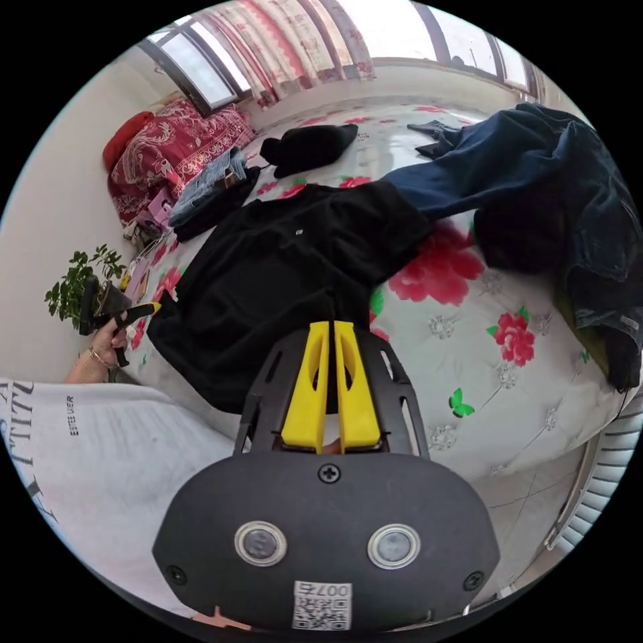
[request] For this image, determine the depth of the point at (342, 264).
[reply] The z-distance from the camera to the point at (342, 264) is 337 millimetres.
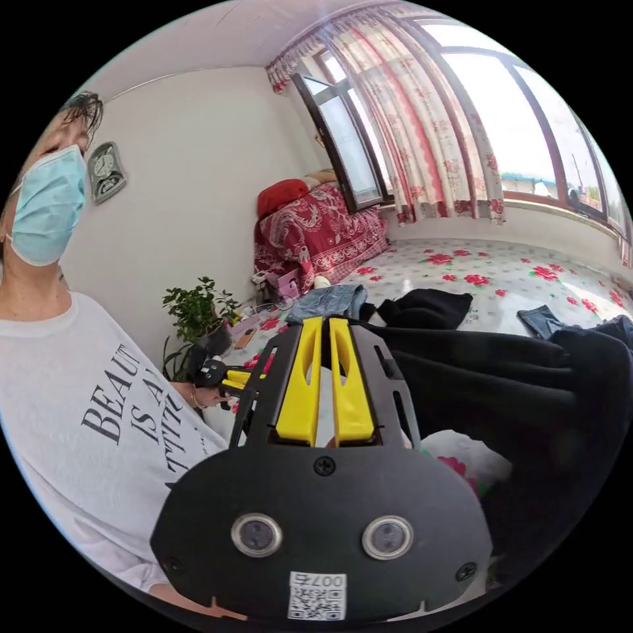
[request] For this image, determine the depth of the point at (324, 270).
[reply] The z-distance from the camera to the point at (324, 270) is 1505 millimetres.
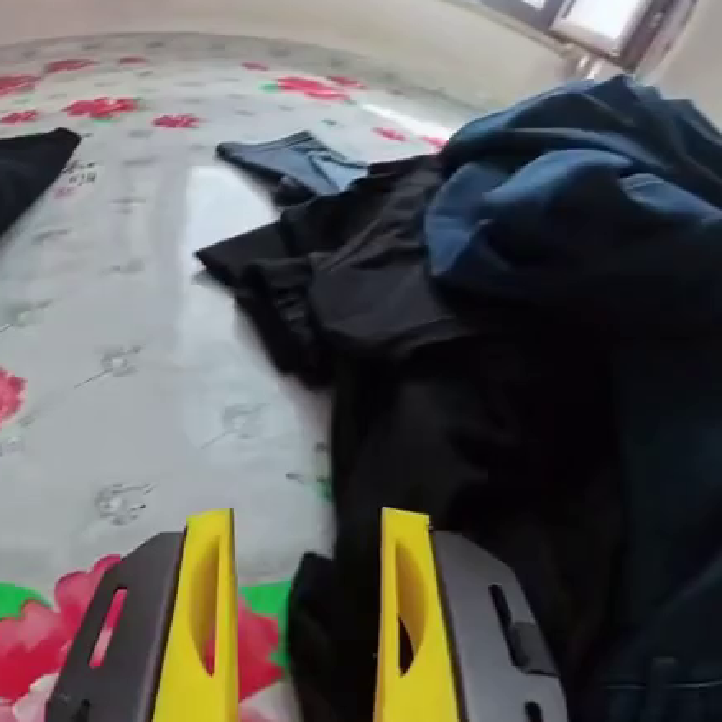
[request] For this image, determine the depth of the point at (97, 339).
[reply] The z-distance from the camera to the point at (97, 339) is 454 millimetres.
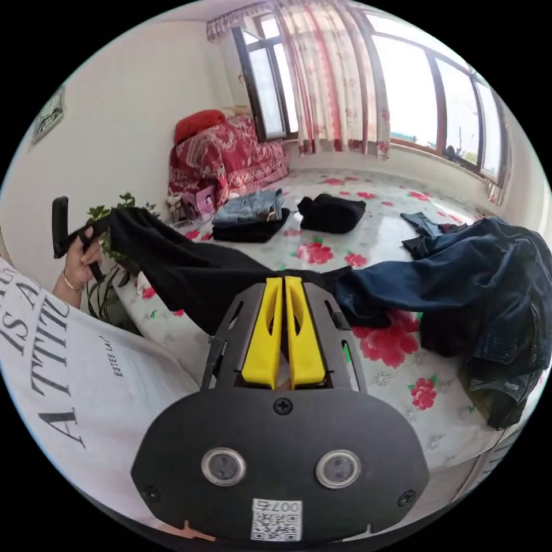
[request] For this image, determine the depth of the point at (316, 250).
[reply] The z-distance from the camera to the point at (316, 250) is 752 millimetres.
